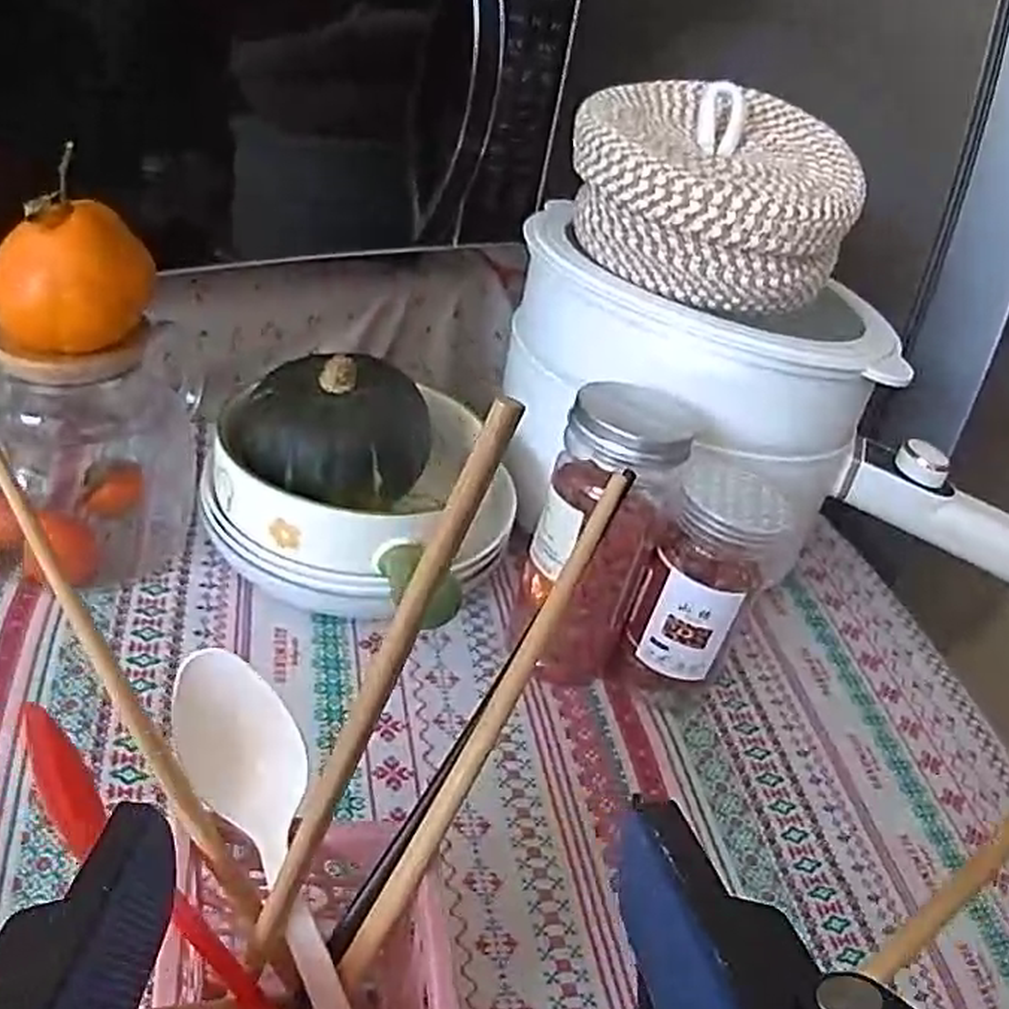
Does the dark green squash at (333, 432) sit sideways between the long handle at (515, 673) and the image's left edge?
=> Yes
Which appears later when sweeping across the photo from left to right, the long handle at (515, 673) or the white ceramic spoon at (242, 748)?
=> The long handle
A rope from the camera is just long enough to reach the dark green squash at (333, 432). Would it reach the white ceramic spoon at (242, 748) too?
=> Yes
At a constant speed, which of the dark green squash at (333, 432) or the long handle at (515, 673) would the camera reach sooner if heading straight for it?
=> The long handle
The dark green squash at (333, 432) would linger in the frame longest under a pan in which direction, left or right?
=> Left
